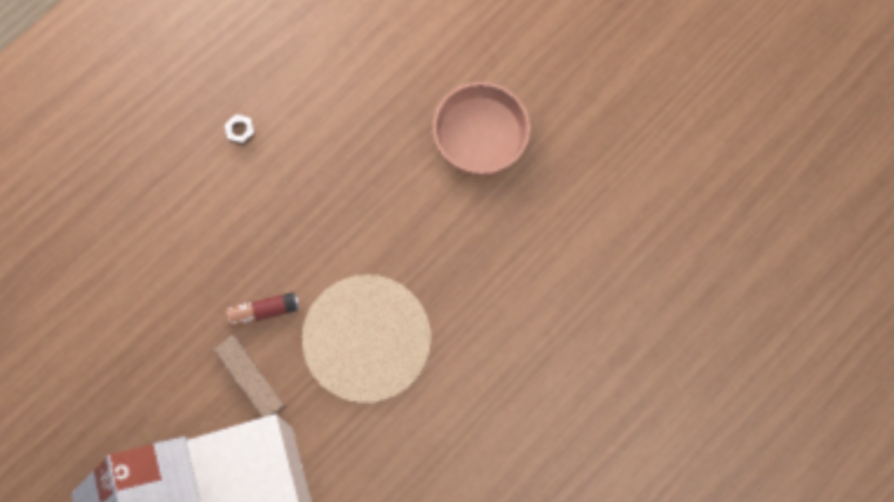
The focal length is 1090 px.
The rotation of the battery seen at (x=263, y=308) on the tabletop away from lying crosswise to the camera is 15°.
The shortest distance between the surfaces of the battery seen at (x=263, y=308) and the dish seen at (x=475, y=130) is 147mm.
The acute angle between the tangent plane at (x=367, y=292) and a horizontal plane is 0°.
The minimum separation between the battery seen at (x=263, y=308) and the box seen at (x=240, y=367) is 7mm.
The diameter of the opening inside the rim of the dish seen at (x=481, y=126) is 67mm.
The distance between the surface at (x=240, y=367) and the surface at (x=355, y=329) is 85mm.
